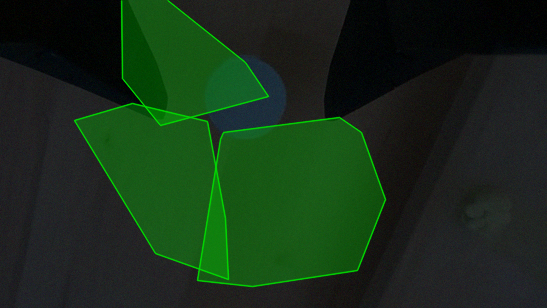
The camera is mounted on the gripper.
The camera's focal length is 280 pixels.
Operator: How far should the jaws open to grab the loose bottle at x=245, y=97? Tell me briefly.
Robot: Probably around 2.7 cm.
